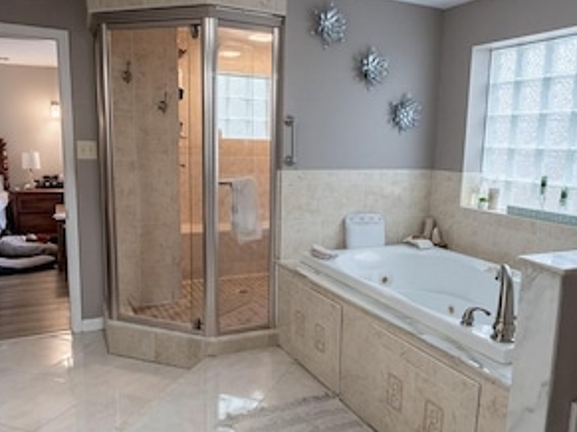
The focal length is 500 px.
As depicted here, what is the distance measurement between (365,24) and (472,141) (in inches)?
41.1

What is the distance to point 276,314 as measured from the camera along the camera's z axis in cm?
315

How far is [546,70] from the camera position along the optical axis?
2911 millimetres

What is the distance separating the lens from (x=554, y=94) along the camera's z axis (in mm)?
2874

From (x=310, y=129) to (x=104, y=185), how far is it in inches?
53.6

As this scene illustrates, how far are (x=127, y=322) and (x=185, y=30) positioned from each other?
5.90ft

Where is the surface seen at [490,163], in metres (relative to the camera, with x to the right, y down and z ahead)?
(1.36, -0.35, 3.28)

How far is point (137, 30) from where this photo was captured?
9.75 ft

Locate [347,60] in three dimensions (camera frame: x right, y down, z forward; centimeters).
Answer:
(38, -98, 315)

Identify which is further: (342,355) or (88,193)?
(88,193)

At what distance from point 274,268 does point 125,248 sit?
1038 mm

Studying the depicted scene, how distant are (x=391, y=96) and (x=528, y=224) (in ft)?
3.97

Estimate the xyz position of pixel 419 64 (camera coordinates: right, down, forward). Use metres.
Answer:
(0.91, -1.04, 3.41)

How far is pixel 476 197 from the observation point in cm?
327

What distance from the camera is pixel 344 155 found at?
3242mm

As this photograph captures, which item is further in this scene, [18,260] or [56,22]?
[18,260]

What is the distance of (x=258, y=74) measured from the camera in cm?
298

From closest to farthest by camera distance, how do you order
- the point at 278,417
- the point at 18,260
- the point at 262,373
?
the point at 278,417 → the point at 262,373 → the point at 18,260

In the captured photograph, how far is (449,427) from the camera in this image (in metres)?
1.82

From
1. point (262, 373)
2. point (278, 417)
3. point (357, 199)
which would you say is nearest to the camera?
point (278, 417)

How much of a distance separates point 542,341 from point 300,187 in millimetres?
1897

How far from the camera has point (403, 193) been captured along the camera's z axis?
3.49 m

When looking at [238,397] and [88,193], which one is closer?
[238,397]
